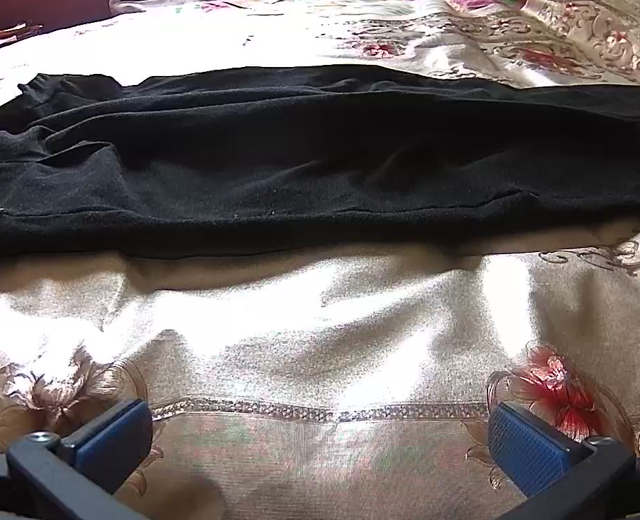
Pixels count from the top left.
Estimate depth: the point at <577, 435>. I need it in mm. 158
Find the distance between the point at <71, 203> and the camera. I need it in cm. 29.0
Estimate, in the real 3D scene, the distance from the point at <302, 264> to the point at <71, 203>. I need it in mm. 151
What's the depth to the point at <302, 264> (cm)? 26.7
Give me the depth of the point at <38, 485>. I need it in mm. 71
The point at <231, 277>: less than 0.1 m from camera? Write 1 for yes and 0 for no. 0
